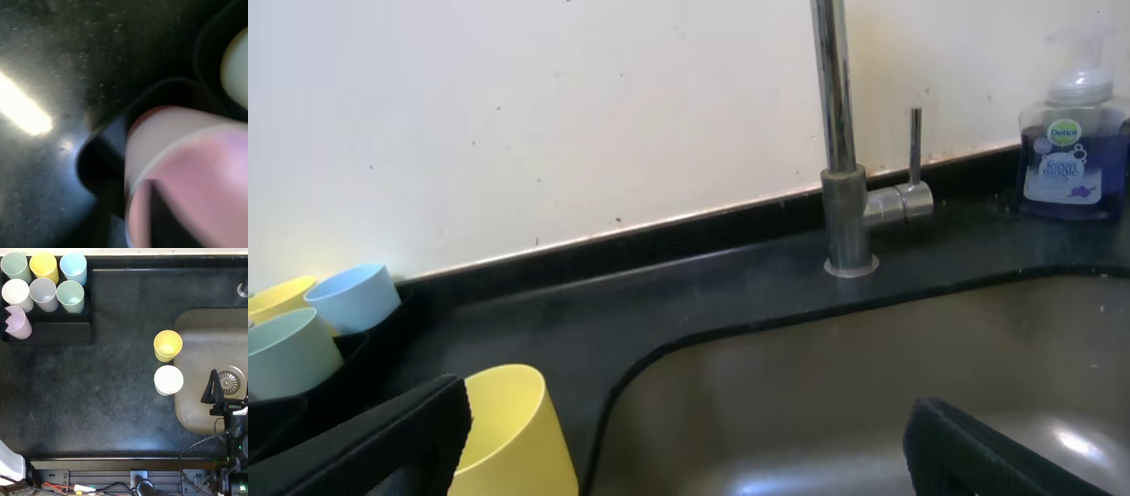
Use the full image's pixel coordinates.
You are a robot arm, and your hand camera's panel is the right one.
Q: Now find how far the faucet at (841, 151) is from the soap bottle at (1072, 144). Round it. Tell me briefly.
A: approx 23 centimetres
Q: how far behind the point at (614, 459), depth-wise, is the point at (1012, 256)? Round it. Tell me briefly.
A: By about 7 centimetres.
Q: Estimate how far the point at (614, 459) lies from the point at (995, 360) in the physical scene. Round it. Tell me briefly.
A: Approximately 32 centimetres.
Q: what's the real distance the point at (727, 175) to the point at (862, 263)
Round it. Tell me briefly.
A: Somewhere around 17 centimetres.
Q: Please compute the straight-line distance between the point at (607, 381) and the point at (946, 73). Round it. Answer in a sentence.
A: They're about 45 centimetres apart.
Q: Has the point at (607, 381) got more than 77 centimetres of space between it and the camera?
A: no
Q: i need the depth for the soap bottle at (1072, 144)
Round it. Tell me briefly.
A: Estimated at 42 centimetres.
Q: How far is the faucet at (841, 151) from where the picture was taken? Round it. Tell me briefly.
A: Roughly 39 centimetres.
